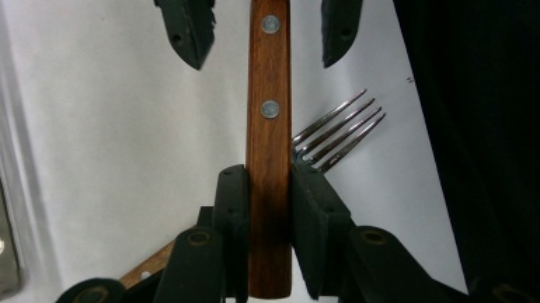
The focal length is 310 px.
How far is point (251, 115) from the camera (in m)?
0.085
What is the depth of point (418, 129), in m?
0.150
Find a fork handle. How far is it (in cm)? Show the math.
Location: (268, 131)
Opposite edges: (247, 149), (289, 149)
Size in the image = 289 − 247 = 42 px
Real size ≈ 1.2 cm
Distance = focal length × real size ÷ size in the image = 310 × 1.2 ÷ 42 = 8.9 cm
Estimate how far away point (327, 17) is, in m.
0.076
